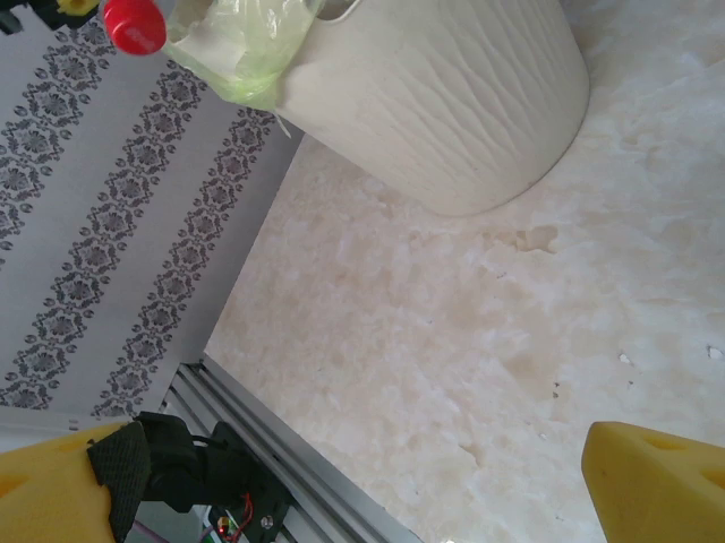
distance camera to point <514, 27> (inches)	12.3
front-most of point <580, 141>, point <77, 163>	point <580, 141>
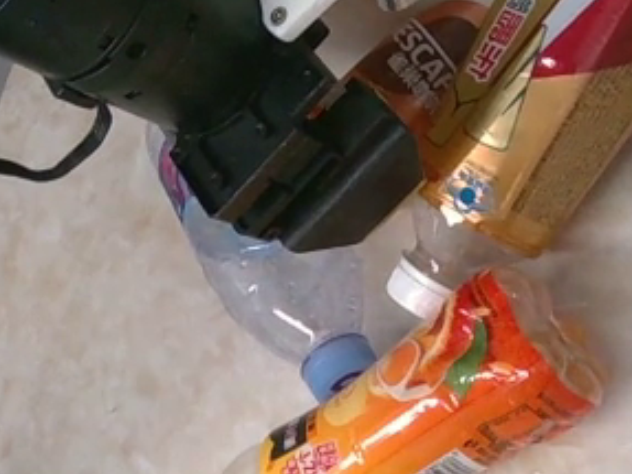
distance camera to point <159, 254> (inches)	21.0
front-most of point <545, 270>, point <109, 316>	point <545, 270>
